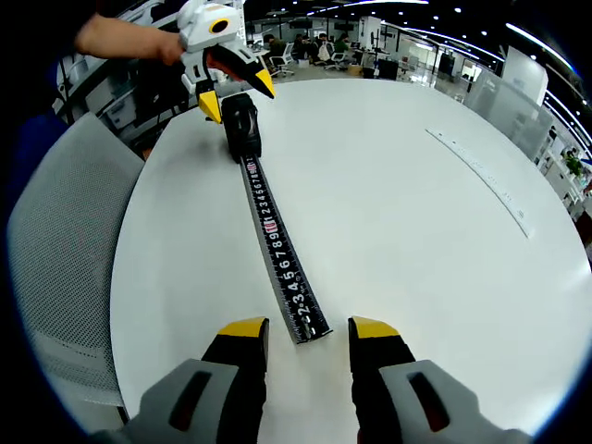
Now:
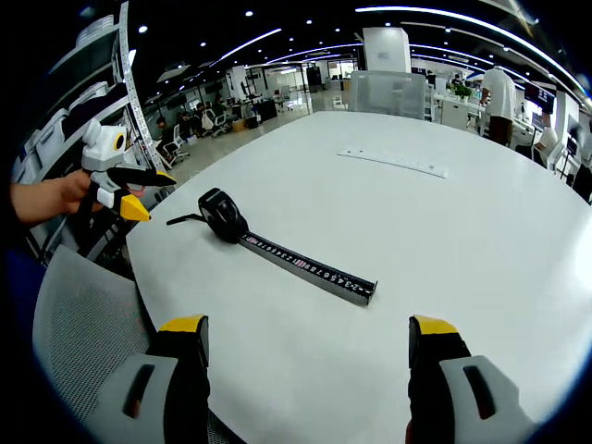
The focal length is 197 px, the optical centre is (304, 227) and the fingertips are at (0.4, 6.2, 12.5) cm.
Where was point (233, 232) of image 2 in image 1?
[238, 149]
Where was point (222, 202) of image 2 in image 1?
[242, 110]
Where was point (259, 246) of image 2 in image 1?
[251, 178]
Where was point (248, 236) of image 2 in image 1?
[252, 161]
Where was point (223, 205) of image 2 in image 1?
[236, 112]
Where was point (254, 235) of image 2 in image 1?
[258, 164]
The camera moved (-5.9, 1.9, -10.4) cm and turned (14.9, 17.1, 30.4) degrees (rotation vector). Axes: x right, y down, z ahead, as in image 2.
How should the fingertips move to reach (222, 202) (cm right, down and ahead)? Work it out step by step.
In image 1: (242, 110)
Lens distortion: too large to triangulate
Depth by eye ≈ 29.9 cm
Right of the camera ≈ -13.3 cm
Down from the camera ≈ -4.1 cm
Offset = (right, down, depth) − fingertips = (-13.3, -4.1, 29.9) − (0.4, 6.2, 12.5) = (-13.7, -10.3, 17.4) cm
If I closed now, would that point be between the fingertips? no
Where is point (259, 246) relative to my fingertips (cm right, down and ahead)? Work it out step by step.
In image 1: (251, 178)
Lens distortion: small
Corrected for the turn = (251, 178) rotated by (-14.9, -17.1, -30.4) degrees = (177, 280)
Shift in x = 177 − 259 = -82 px
Pixels from centre = 177 − 304 = -127 px
Depth = (focal length × move right − pixels from centre × move ahead) ÷ shift = (197 × (-5.9) − (-127) × (-10.4)) ÷ (-82) = (-1162.3 − 1320.8) ÷ (-82) = -2483.1 ÷ (-82) = 30.3 cm
Right of the camera ≈ -7.0 cm
Down from the camera ≈ 3.1 cm
Offset = (right, down, depth) − fingertips = (-7.0, 3.1, 30.3) − (0.4, 6.2, 12.5) = (-7.4, -3.1, 17.8) cm
If I closed now, would that point be between the fingertips? no
